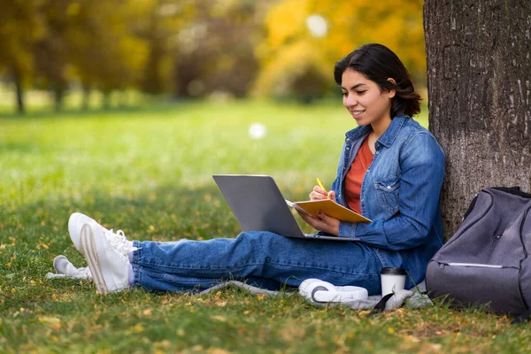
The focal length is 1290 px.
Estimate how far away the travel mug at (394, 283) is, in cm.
669.8
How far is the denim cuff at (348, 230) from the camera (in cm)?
694.0
